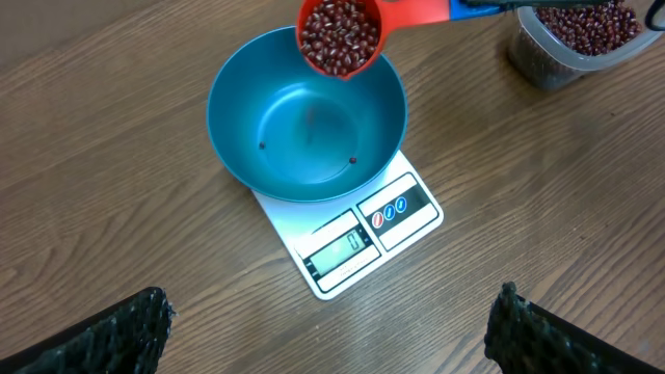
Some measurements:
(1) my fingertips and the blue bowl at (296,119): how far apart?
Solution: approximately 10.8 inches
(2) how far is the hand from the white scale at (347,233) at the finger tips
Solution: approximately 9.3 inches
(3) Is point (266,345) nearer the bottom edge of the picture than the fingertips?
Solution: yes
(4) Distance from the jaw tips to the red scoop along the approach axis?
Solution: approximately 6.8 inches
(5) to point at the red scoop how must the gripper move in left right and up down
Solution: 1.9 inches to the right / 3.0 inches up
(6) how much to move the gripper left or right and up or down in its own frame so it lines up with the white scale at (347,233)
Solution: 0.5 inches to the right / 4.5 inches down
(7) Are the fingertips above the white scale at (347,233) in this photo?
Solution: no
